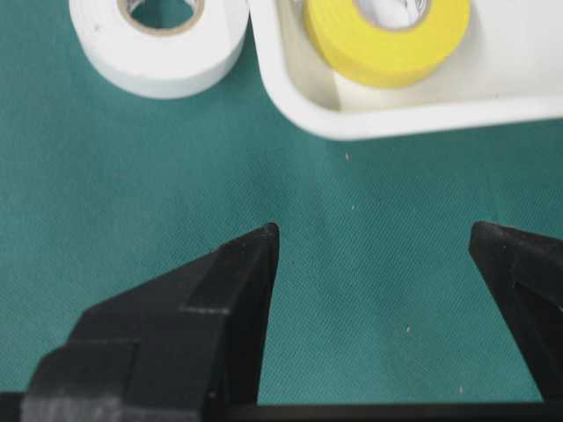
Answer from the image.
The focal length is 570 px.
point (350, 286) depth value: 24.8 centimeters
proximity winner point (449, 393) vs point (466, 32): Point (449, 393)
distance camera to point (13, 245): 23.1 centimeters
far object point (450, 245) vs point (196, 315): Point (450, 245)
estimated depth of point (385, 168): 26.3 centimeters
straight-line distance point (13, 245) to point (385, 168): 16.3 centimeters
